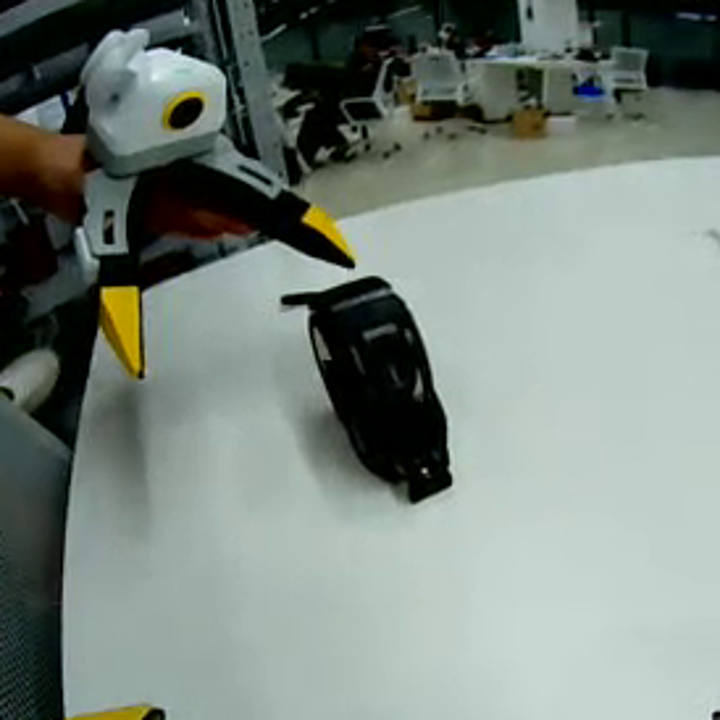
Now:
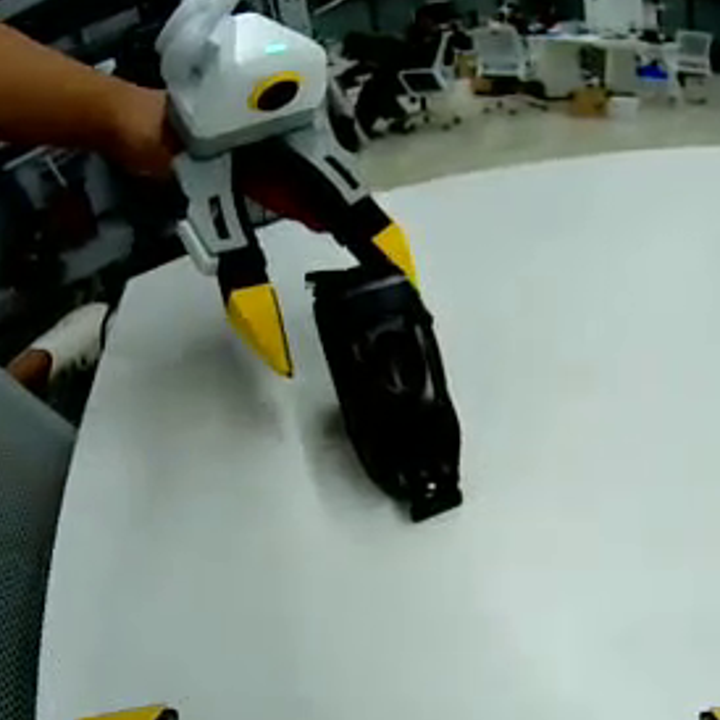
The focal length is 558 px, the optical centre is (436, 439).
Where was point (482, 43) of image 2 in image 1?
[420, 69]
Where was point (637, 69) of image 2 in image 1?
[573, 88]
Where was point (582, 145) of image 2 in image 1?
[521, 166]
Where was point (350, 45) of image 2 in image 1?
[292, 76]
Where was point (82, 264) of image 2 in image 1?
[44, 299]
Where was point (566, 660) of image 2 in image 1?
[559, 606]
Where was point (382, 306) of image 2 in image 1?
[373, 315]
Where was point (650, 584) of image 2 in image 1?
[623, 539]
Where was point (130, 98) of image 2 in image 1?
moved
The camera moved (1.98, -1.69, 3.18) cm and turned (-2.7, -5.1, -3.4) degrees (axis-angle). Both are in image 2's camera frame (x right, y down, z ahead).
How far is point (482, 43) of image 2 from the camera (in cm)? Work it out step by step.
Match in image 1: (420, 69)
Lens distortion: too large to triangulate
Estimated depth ≈ 324.7 cm
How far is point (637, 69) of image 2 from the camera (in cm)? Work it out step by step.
Match in image 1: (573, 88)
Lens distortion: too large to triangulate
Estimated depth ≈ 321.3 cm
